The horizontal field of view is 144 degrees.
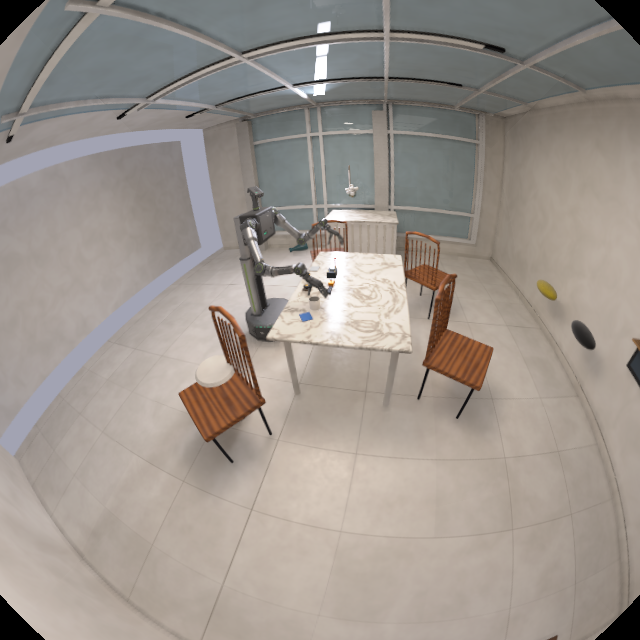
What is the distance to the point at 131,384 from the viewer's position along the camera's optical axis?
7.481ft

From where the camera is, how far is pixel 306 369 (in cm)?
240.6

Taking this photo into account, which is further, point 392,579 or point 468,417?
point 468,417

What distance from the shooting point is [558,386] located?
1.772 meters

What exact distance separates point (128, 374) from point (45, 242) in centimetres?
269.7

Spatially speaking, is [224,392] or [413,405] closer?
[224,392]

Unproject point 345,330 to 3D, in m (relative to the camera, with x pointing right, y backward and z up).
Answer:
(0.167, -1.662, -0.069)

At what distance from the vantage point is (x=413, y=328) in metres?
2.793

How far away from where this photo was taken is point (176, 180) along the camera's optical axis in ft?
15.750

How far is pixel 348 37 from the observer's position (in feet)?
3.644

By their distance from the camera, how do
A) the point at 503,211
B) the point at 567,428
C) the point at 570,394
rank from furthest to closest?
the point at 503,211 → the point at 570,394 → the point at 567,428

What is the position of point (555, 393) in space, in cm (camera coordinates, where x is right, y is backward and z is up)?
(239.9, -171.9, -74.9)

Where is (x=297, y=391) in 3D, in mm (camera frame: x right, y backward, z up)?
(-191, -2092, -606)

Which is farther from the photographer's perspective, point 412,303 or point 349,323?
point 412,303

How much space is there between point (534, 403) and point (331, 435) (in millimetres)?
1945

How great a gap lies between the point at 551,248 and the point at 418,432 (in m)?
2.972

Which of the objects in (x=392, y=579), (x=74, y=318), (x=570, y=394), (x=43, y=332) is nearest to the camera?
(x=392, y=579)

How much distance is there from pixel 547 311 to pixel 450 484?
105.87 inches

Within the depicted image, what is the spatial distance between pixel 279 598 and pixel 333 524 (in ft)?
2.042

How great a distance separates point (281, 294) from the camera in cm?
364.8

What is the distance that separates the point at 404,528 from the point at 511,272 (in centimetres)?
422.3

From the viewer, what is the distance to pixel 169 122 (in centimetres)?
278.2

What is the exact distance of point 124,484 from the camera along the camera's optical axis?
133.9 centimetres
